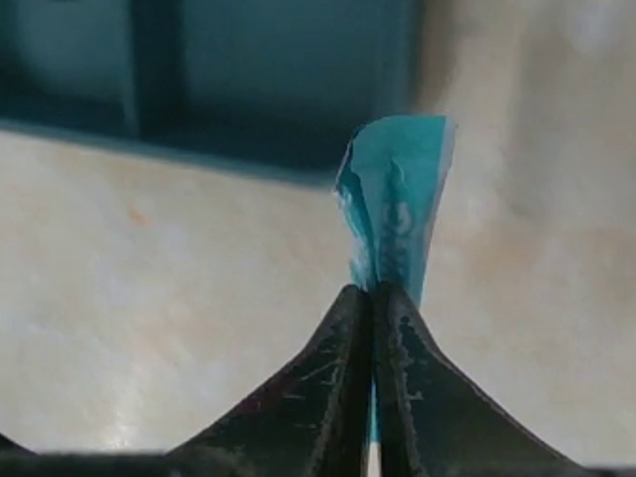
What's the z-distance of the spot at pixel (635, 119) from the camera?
Roughly 19.2 centimeters from the viewpoint.
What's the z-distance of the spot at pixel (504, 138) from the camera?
20.9 centimeters.
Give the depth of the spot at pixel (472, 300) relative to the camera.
Close to 23.0 centimeters.
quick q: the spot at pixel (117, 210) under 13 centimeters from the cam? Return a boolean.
false
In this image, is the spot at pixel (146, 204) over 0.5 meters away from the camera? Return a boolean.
false
